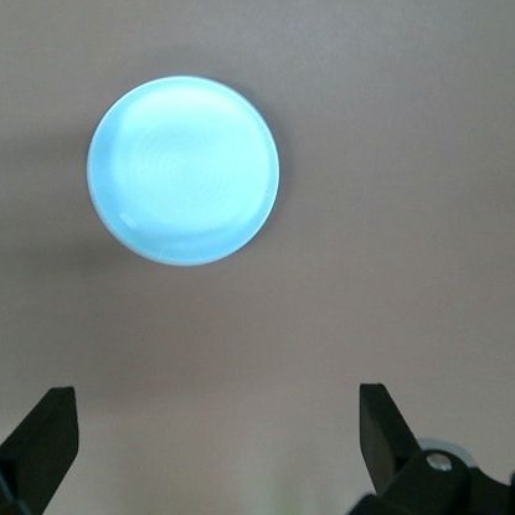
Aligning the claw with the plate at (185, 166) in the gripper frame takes 5.0 centimetres to the left and 7.5 centimetres up.
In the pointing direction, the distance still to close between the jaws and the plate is 32.6 centimetres.
